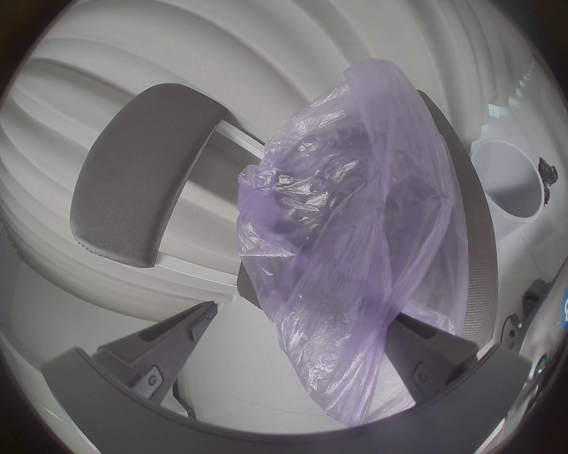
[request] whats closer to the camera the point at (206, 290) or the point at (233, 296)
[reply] the point at (206, 290)
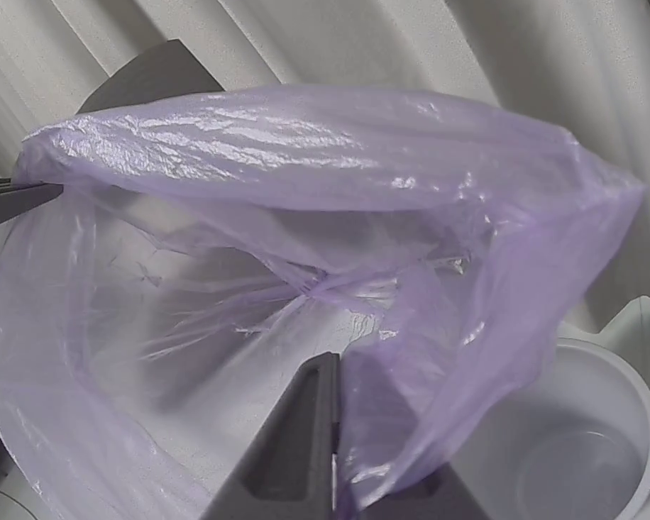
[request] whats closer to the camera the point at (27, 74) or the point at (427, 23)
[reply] the point at (427, 23)
